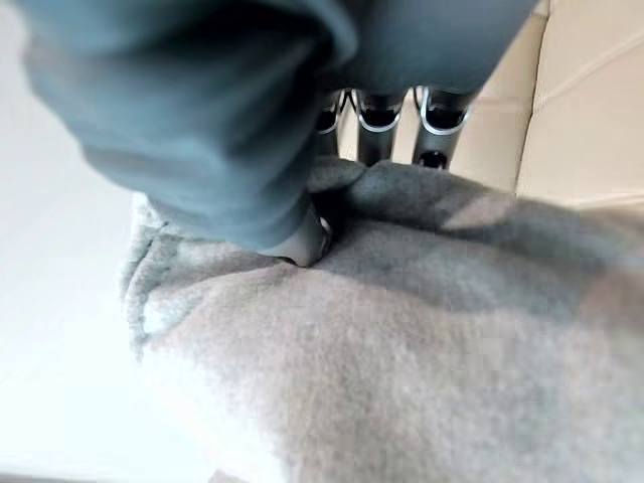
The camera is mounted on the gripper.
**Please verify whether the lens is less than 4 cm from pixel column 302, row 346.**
No.

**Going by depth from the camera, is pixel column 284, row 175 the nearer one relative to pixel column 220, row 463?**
Yes.

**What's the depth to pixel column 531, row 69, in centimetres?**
60.3 cm.

